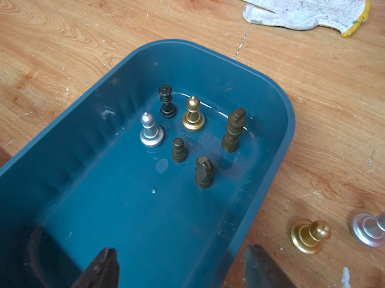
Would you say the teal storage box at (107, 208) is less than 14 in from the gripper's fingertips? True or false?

true

